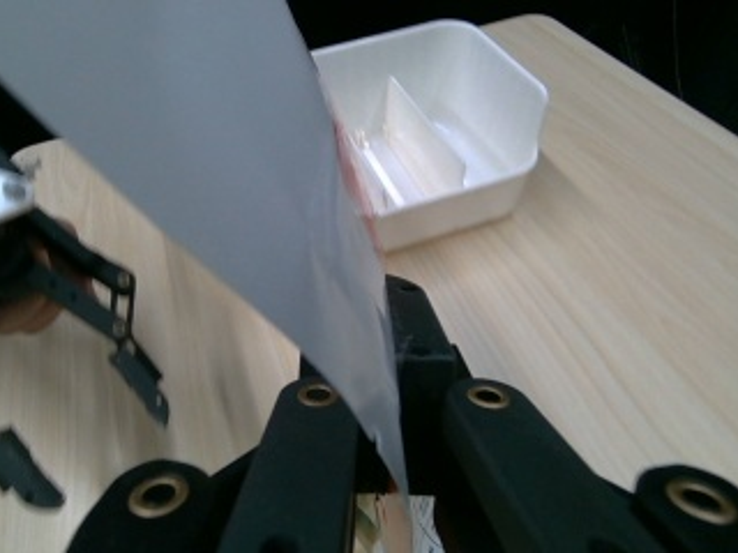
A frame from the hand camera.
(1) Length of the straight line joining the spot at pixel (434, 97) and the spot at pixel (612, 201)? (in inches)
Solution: 6.5 in.
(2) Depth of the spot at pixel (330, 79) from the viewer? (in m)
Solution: 0.389 m.
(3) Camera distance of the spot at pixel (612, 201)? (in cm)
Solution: 39.2 cm.
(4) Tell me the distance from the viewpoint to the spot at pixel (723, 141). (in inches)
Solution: 17.0 in.
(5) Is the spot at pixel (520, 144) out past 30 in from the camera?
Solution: No.
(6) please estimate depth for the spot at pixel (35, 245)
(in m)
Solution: 0.208 m.
